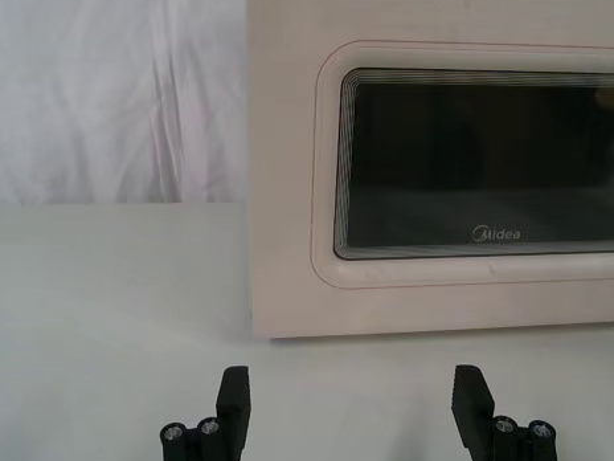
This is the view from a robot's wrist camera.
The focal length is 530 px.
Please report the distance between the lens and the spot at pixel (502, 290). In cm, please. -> Close to 36.7 centimeters.
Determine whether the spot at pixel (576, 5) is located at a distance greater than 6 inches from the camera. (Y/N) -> Y.
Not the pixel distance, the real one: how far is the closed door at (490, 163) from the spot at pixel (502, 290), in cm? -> 9.5 centimeters
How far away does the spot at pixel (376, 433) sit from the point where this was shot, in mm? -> That's 321 millimeters.
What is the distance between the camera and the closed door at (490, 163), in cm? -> I'd estimate 33.0 centimeters.
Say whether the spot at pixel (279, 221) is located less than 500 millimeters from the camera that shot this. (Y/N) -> Y.
